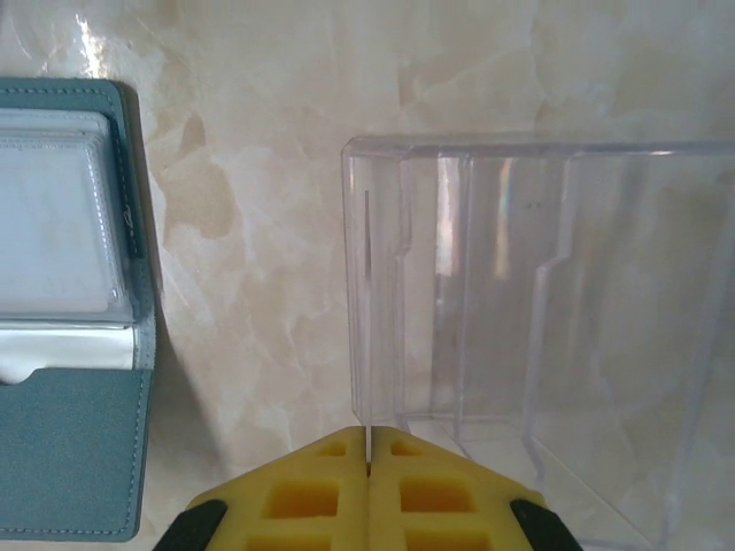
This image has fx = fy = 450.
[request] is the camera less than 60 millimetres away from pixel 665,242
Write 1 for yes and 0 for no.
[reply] 0
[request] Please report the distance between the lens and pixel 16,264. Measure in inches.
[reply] I'd say 5.8 inches.
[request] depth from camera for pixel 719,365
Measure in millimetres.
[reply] 167 millimetres from the camera.
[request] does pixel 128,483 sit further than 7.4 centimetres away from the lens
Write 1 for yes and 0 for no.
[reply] 1
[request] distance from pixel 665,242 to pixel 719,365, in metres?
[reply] 0.055 metres or so.
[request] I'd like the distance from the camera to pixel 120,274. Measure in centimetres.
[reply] Looks like 14.9 centimetres.
